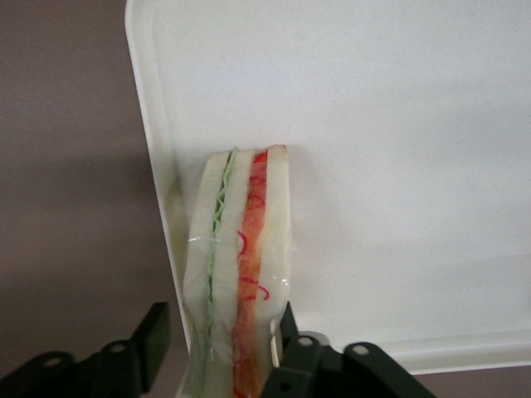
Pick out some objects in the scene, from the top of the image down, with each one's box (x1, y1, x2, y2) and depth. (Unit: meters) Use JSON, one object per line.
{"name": "white plastic tray", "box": [126, 0, 531, 373], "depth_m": 0.192}
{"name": "wrapped sandwich", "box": [180, 145, 290, 398], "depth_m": 0.135}

